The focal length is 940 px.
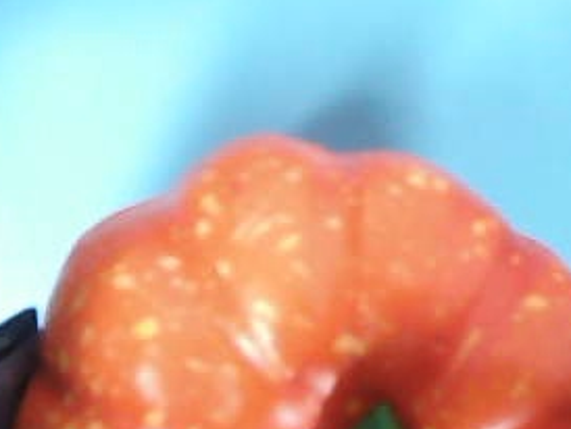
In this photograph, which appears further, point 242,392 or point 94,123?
point 94,123

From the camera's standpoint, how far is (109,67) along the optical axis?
7.35 inches

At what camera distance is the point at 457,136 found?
192mm

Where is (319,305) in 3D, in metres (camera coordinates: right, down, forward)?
(0.004, 0.009, 0.098)

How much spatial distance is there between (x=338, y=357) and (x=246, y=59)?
0.340ft

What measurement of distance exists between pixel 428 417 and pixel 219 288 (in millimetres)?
25

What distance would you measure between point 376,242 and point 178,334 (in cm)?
2.3

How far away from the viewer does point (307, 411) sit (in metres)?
0.097

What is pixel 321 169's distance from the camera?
0.108m

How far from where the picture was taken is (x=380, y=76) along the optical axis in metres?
0.191

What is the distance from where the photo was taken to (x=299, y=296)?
9.8 cm

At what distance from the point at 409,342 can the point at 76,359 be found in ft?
0.114

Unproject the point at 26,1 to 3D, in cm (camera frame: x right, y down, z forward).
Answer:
(-5.0, -4.1, 18.0)

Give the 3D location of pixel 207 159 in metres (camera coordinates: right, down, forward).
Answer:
(-0.009, -0.007, 0.111)

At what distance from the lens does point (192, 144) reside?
0.189 meters

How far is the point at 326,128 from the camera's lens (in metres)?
0.191

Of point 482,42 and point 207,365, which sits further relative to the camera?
point 482,42

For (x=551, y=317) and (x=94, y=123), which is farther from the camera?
(x=94, y=123)

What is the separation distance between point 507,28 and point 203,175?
10.5 centimetres

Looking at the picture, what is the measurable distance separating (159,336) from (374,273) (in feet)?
0.076

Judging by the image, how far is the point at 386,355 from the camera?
0.323 ft
